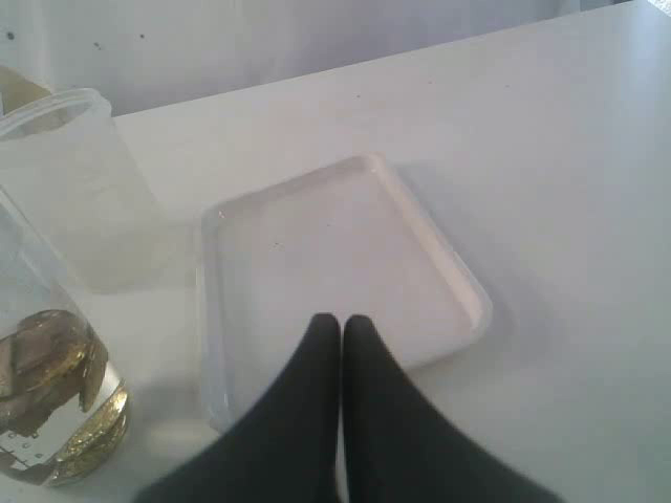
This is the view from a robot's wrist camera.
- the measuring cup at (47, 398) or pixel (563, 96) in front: measuring cup at (47, 398)
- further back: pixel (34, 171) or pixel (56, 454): pixel (34, 171)
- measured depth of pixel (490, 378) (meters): 0.29
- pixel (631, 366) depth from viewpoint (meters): 0.28
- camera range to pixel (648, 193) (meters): 0.38
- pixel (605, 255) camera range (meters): 0.34
